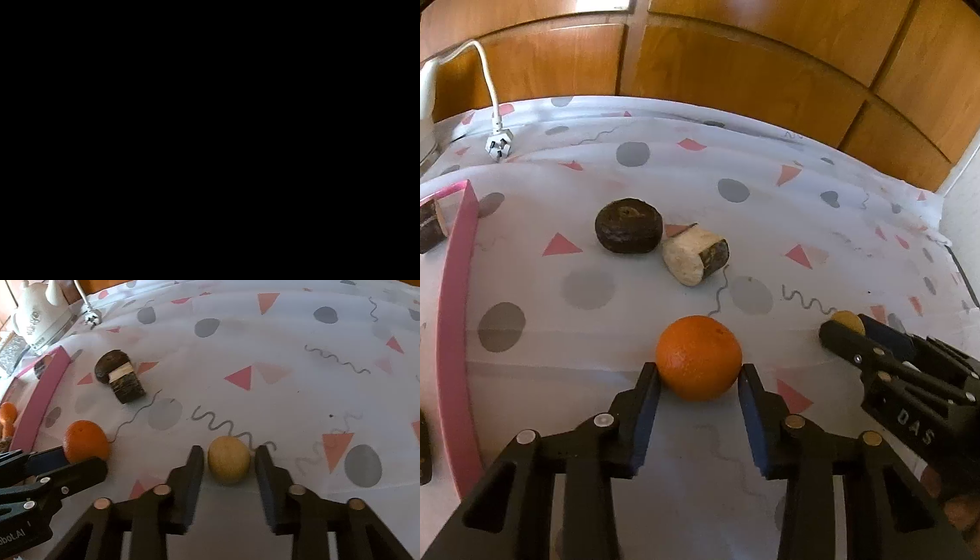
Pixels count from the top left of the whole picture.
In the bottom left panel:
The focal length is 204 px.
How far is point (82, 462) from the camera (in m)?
0.099
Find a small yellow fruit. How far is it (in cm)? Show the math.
Location: (229, 458)
Opposite edges: (207, 461), (251, 460)
Apparent size = sqrt((251 - 207)^2 + (461 - 460)^2) = 44 px
Real size ≈ 2.4 cm
Depth = focal length * real size / apparent size = 204 * 2.4 / 44 = 11.1 cm
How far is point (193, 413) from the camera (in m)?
0.155
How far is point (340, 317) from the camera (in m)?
0.196
